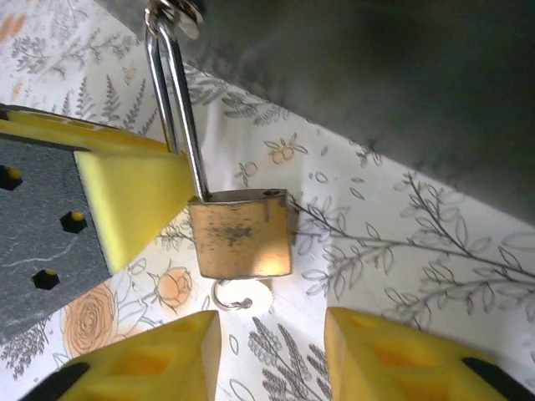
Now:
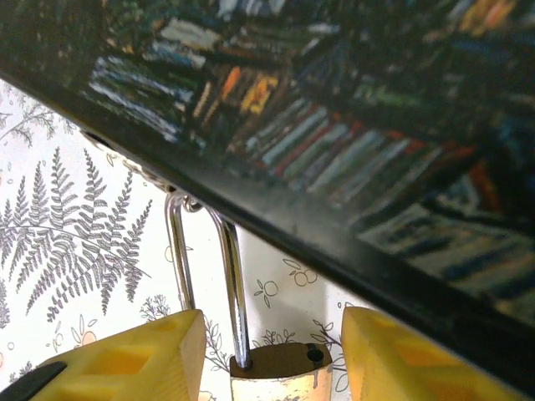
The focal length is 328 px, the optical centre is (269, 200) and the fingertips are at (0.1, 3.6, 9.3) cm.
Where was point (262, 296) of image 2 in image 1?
[242, 176]
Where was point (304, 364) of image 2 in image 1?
[257, 196]
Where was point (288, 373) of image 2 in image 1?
[240, 200]
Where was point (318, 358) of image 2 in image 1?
[272, 194]
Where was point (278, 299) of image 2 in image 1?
[256, 178]
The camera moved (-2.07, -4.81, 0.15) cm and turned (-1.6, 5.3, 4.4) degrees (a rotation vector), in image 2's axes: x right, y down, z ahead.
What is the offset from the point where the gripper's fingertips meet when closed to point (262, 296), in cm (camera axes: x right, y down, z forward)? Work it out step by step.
Same point in image 1: (242, 176)
Lens distortion: small
With the camera's turn undone = (242, 176) rotated by (1.6, -5.3, -4.4) degrees = (209, 170)
Shift in y = 170 − 296 = -126 px
Pixels from centre = 170 − 200 = -30 px
Depth = (focal length × move down − pixels from centre × move ahead) ÷ shift = (328 × (-4.81) − (-30) × 0.15) ÷ (-126) = (-1577.68 − (-4.5)) ÷ (-126) = -1573.18 ÷ (-126) = 12.5 cm
Right of the camera = (x − centre x) × depth ÷ focal length = (262 − 269) × 12.5 ÷ 328 = -0.3 cm
Down from the camera = (y − centre y) × depth ÷ focal length = (296 − 200) × 12.5 ÷ 328 = 3.7 cm
Offset = (right, down, depth) − fingertips = (-0.3, 3.7, 12.5) − (0.1, 3.6, 9.3) = (-0.4, 0.1, 3.2) cm
Between the fingers? no
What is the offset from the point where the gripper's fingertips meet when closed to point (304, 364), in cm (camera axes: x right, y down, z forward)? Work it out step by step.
Same point in image 1: (257, 196)
Lens distortion: small
With the camera's turn undone = (257, 196) rotated by (1.6, -5.3, -4.4) degrees = (226, 189)
Shift in y = 189 − 364 = -175 px
Pixels from centre = 189 − 200 = -11 px
Depth = (focal length × move down − pixels from centre × move ahead) ÷ shift = (328 × (-4.81) − (-11) × 0.15) ÷ (-175) = (-1577.68 − (-1.65)) ÷ (-175) = -1576.03 ÷ (-175) = 9.0 cm
Right of the camera = (x − centre x) × depth ÷ focal length = (304 − 269) × 9.0 ÷ 328 = 1.0 cm
Down from the camera = (y − centre y) × depth ÷ focal length = (364 − 200) × 9.0 ÷ 328 = 4.5 cm
Offset = (right, down, depth) − fingertips = (1.0, 4.5, 9.0) − (0.1, 3.6, 9.3) = (0.9, 0.9, -0.3) cm
Between the fingers? yes
